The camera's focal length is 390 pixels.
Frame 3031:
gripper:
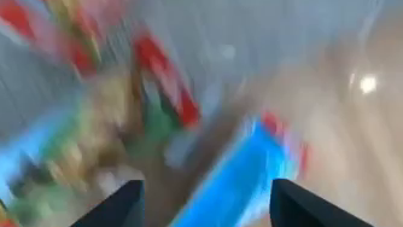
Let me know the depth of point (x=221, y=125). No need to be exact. around 19cm
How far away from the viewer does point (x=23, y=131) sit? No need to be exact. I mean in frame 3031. around 16cm
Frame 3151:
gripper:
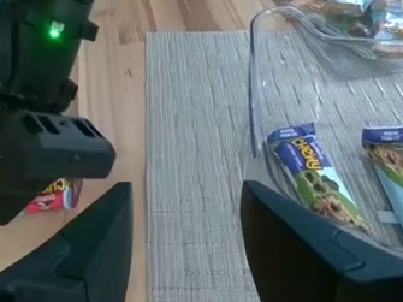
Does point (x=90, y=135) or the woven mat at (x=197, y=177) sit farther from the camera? the woven mat at (x=197, y=177)
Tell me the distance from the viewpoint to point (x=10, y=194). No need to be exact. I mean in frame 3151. around 24cm
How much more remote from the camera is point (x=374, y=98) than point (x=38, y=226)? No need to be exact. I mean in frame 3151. around 12cm
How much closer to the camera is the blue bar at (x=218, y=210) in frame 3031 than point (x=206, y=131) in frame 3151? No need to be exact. 18cm
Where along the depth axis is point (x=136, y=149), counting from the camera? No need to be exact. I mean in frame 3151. around 32cm
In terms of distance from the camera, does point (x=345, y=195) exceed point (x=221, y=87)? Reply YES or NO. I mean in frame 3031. YES
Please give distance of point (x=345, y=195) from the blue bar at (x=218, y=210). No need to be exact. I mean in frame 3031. around 9cm
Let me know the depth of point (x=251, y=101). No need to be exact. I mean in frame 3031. around 19cm
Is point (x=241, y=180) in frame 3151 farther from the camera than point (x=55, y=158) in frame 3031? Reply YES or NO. YES
